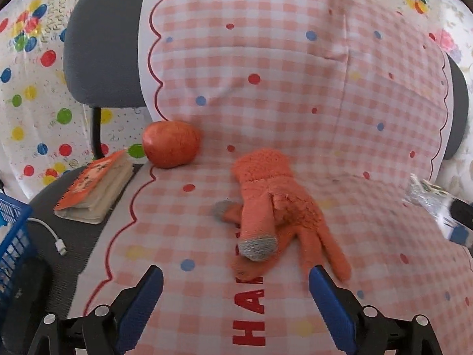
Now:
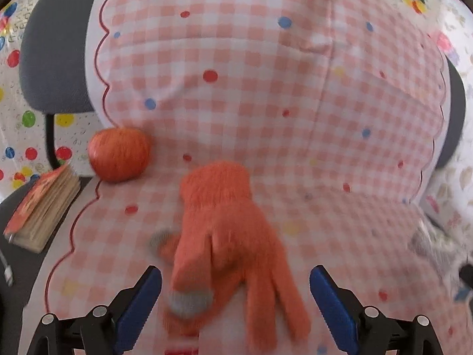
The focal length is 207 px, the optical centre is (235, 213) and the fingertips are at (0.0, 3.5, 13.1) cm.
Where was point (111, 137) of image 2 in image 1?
[167, 127]
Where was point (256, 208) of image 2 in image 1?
[298, 185]
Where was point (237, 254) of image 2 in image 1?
[290, 214]
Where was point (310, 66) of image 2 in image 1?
[332, 71]
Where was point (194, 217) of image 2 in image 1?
[252, 188]
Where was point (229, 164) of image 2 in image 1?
[272, 151]
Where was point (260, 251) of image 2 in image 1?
[308, 212]
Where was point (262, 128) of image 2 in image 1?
[296, 122]
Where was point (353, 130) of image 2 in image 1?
[369, 124]
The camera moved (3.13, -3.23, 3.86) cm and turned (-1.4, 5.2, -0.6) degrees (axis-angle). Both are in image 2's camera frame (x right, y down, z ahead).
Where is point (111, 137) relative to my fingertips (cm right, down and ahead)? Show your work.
In image 1: (167, 127)
Lens distortion: too large to triangulate
Depth ~ 19.2 cm
Right of the camera ~ -13.9 cm
Down from the camera ~ -8.5 cm
Offset = (right, down, depth) - fingertips = (-13.9, -8.5, 19.2) - (0.0, 3.5, 13.1) = (-13.9, -12.0, 6.1) cm
If I closed now, would that point be between the fingertips? no
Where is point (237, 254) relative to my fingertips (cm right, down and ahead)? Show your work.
In image 1: (290, 214)
Lens distortion: small
Without the rotation = (290, 214) rotated by (1.4, -5.2, 0.6) degrees = (270, 209)
Disparity in y = 209 - 254 = -45 px
Pixels from centre = 209 - 213 = -4 px
Depth = (focal length * move down - pixels from centre * move ahead) / disparity = (207 * (-3.23) - (-4) * 3.86) / (-45) = (-668.61 - (-15.44)) / (-45) = -653.17 / (-45) = 14.5 cm
Right of the camera = (x - centre x) * depth / focal length = (237 - 235) * 14.5 / 207 = 0.1 cm
Down from the camera = (y - centre y) * depth / focal length = (254 - 213) * 14.5 / 207 = 2.9 cm
Offset = (right, down, depth) - fingertips = (0.1, 2.9, 14.5) - (0.0, 3.5, 13.1) = (0.1, -0.6, 1.4) cm
If I closed now, would that point be between the fingertips? no
